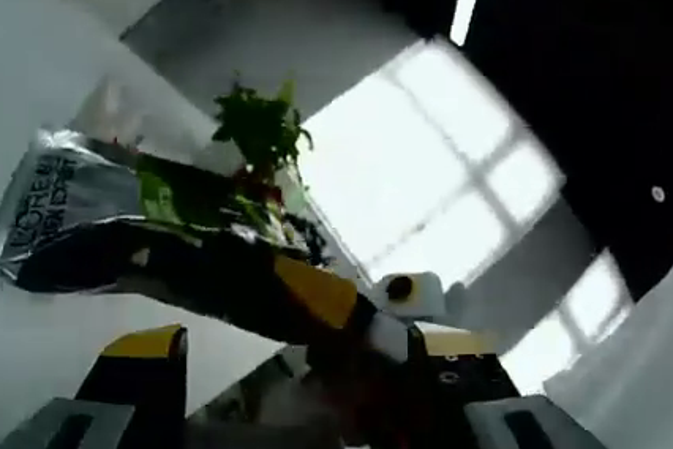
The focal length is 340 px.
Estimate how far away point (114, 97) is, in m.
0.235
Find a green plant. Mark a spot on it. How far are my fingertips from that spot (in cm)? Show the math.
Where the fingertips would meet: at (281, 316), depth ≈ 12.4 cm
Green plant: at (261, 125), depth ≈ 106.6 cm
Ahead = object depth − fingertip depth = 106.6 − 12.4 = 94.2 cm
Right of the fingertips ≈ -8.3 cm
Down from the fingertips ≈ -24.9 cm
Distance = √(ahead² + right² + down²) = √(94.2² + (-8.3)² + (-24.9)²) = 97.8 cm
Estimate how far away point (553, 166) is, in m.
2.051
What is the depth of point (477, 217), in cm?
214.3
